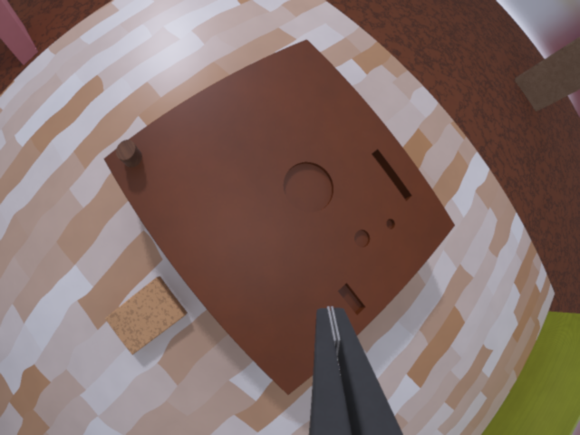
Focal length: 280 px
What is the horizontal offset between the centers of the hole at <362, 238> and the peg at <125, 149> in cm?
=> 16 cm.
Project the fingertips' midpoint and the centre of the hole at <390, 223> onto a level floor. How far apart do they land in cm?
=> 8 cm.
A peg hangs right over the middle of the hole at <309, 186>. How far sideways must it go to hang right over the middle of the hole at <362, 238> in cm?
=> 5 cm.
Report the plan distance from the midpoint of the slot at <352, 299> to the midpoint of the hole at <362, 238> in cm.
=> 4 cm.
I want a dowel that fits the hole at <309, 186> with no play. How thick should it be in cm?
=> 3 cm.
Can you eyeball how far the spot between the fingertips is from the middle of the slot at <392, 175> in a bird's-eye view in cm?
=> 11 cm.
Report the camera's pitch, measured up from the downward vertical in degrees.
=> 15°.
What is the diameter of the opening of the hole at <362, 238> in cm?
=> 1 cm.
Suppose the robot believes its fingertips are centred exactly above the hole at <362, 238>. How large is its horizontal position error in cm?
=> 6 cm.
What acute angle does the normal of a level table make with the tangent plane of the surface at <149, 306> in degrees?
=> 90°.
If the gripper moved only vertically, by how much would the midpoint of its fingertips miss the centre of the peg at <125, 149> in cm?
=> 13 cm.
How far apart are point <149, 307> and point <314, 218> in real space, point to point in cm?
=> 14 cm.
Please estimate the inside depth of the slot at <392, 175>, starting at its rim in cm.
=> 1 cm.
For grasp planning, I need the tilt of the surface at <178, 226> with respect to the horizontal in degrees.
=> 0°.
